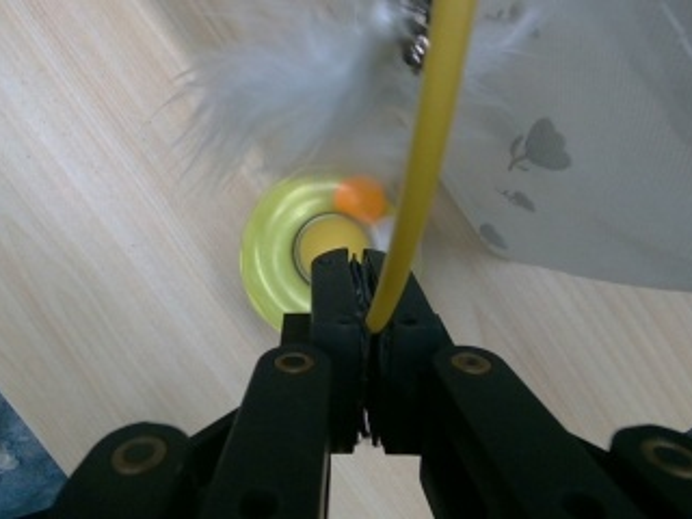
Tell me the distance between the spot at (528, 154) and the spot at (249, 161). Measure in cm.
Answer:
15.1
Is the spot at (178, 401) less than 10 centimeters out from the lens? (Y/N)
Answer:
N
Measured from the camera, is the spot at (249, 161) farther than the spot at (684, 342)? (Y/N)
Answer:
N
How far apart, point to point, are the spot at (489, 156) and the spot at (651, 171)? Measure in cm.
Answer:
7.9
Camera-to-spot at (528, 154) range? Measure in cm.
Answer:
17.5
